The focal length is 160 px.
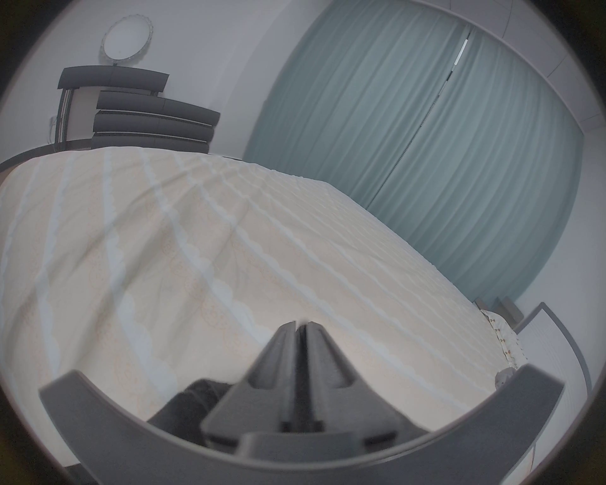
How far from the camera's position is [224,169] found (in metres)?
0.367

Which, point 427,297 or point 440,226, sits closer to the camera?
point 427,297

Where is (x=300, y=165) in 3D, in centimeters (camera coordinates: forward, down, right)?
(147.7, -73.6, -1.9)

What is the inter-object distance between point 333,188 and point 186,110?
1.555m

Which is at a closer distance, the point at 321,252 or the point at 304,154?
the point at 321,252

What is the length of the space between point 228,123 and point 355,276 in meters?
1.999

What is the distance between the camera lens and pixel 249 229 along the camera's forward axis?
22.3cm

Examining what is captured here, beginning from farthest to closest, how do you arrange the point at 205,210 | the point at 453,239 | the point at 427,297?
the point at 453,239, the point at 427,297, the point at 205,210

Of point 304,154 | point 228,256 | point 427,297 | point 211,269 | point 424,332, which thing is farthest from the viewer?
point 304,154

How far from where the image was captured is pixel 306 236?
29.3 cm

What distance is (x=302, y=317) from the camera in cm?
15.2

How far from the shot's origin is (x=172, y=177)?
0.218 m

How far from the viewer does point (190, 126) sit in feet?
3.869

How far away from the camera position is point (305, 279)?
20.0 cm

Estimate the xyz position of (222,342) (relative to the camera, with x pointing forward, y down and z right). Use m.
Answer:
(0.099, 0.072, -0.057)

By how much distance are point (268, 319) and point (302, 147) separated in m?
1.614

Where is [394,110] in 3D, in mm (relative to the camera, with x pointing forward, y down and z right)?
(960, -1034, 723)

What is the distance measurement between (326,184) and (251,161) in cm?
120.4

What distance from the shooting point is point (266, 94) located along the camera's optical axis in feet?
4.746

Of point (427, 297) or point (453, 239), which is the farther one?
point (453, 239)

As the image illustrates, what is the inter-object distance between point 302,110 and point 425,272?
5.490ft

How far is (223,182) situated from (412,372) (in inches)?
17.43

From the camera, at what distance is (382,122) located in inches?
40.81
